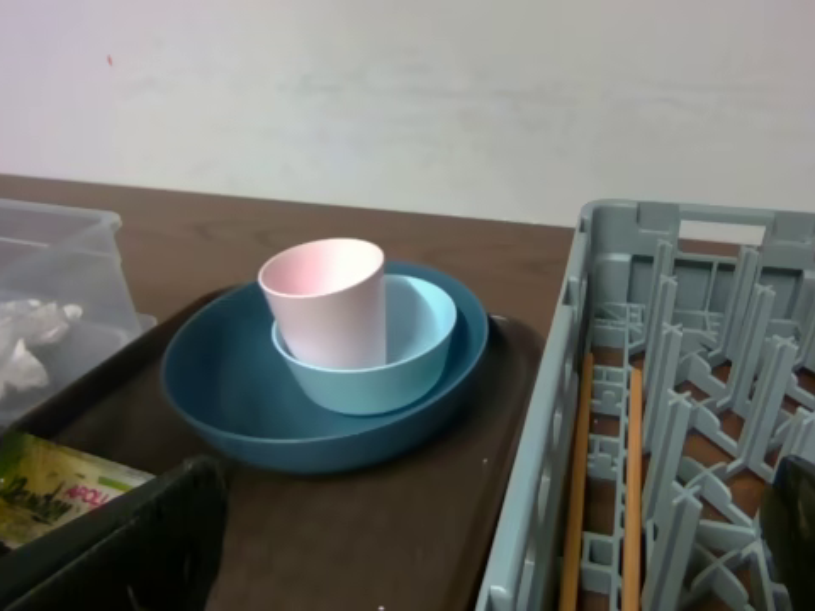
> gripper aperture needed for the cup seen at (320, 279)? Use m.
0.066 m
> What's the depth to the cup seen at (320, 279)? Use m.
0.356 m
